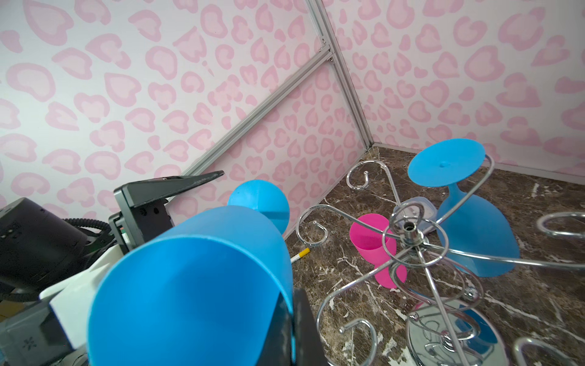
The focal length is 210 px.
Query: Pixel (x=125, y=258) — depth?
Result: Its depth is about 83 millimeters.
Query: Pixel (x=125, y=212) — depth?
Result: Its depth is about 182 millimeters.
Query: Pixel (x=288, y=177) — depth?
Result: Its depth is about 790 millimeters.
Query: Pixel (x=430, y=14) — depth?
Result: Its depth is about 456 millimeters.
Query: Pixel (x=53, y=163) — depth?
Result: Its depth is about 483 millimeters.
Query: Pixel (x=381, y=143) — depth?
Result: Its depth is about 858 millimeters.
